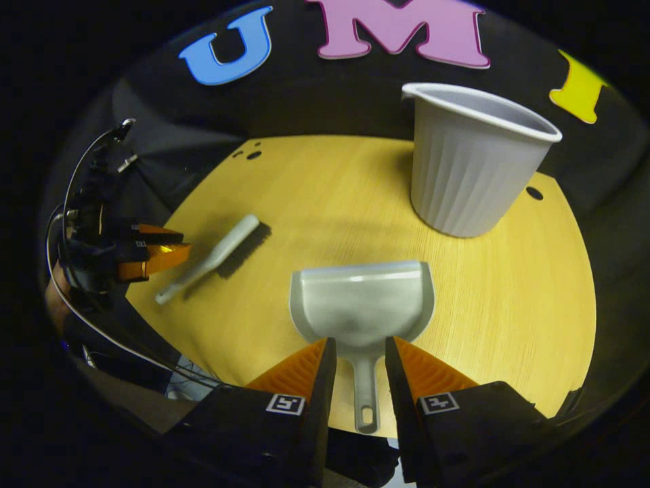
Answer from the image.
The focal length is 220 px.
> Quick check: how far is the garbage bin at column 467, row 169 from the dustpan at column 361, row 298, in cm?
22.3 cm.
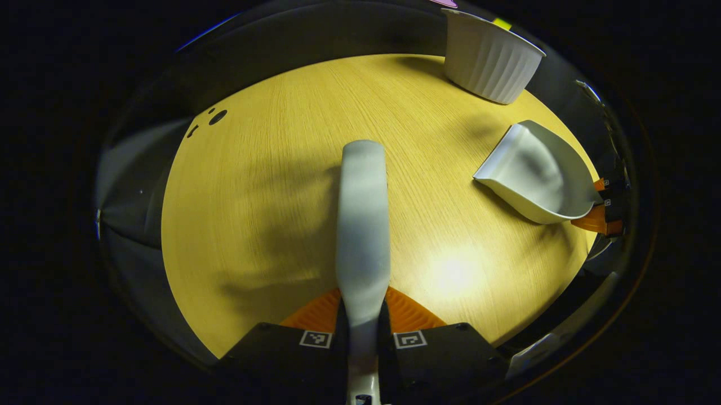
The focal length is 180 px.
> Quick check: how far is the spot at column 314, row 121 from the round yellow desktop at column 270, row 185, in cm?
11.5 cm.
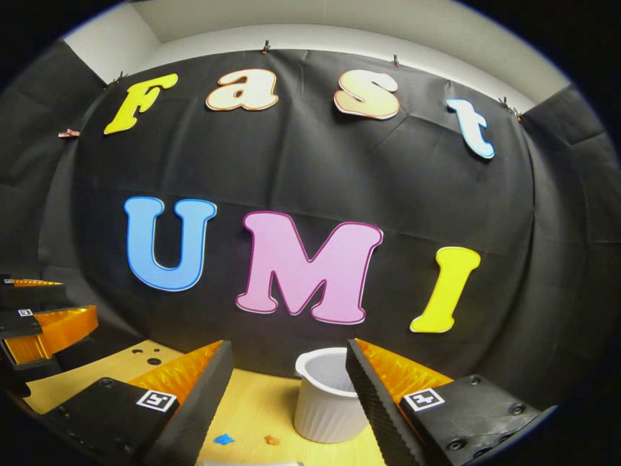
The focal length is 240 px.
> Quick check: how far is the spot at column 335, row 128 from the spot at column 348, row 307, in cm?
49.8 cm.
